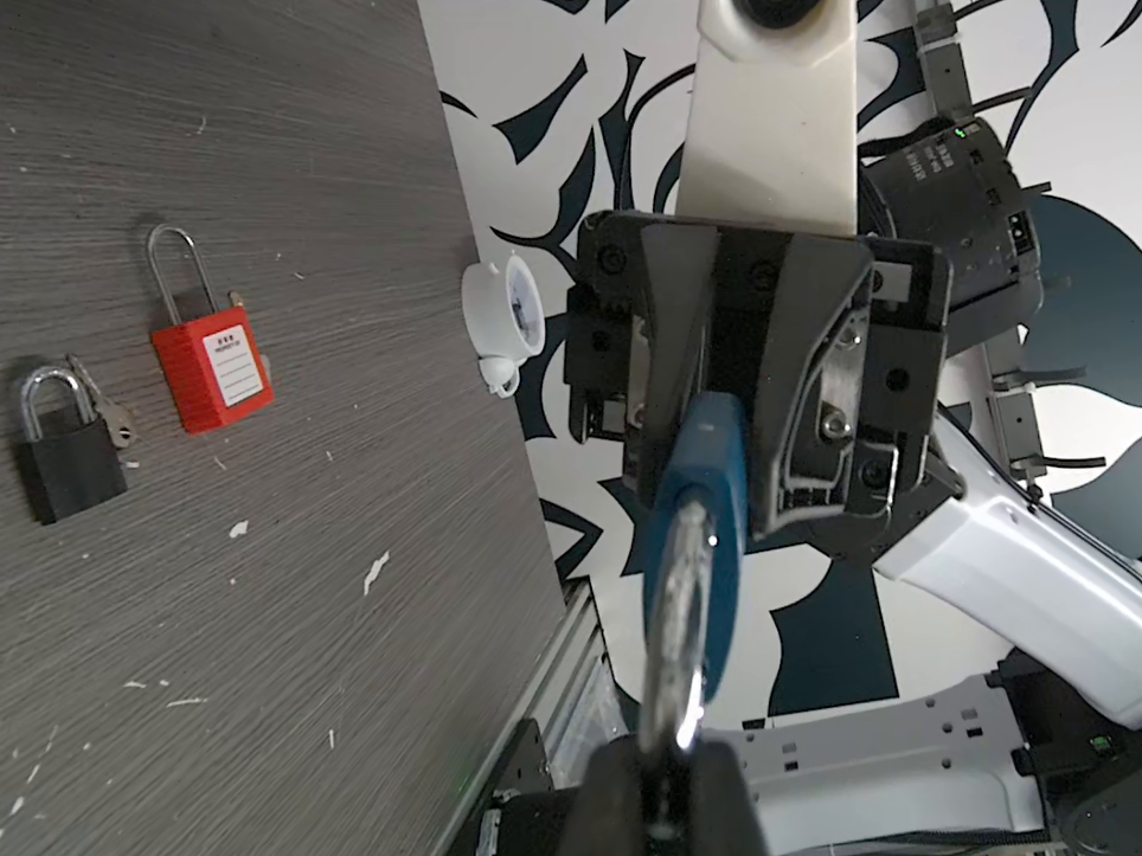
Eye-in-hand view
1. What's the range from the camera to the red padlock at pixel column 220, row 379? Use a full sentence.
The red padlock at pixel column 220, row 379 sits 13.9 inches from the camera.
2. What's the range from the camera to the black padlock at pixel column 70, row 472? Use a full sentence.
The black padlock at pixel column 70, row 472 sits 11.2 inches from the camera.
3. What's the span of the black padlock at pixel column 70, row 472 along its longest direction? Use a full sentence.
The overall length of the black padlock at pixel column 70, row 472 works out to 2.0 inches.
